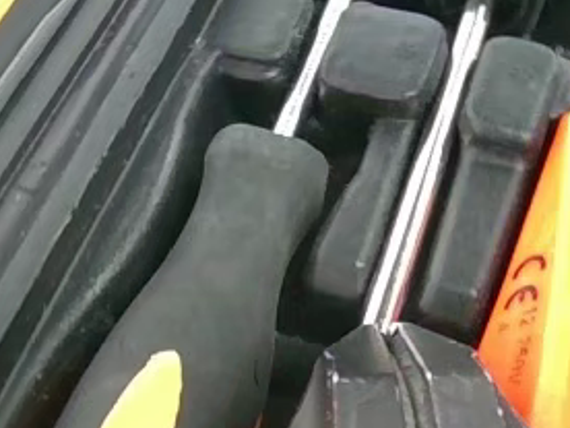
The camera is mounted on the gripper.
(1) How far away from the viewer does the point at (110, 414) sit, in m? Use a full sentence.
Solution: Relative to the camera, the point at (110, 414) sits at a depth of 0.092m.
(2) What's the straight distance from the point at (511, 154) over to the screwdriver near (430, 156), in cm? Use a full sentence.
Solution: The direct distance between the point at (511, 154) and the screwdriver near (430, 156) works out to 1.2cm.
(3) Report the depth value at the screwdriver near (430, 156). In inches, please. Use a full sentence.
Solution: Looking through the camera, the screwdriver near (430, 156) is about 4.7in away.
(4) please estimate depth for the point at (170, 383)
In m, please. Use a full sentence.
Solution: From the viewpoint of this photo, the point at (170, 383) is 0.094m away.
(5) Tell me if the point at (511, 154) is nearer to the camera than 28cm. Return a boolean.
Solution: true
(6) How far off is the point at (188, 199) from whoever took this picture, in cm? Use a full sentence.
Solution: The range from the camera to the point at (188, 199) is 11.9cm.
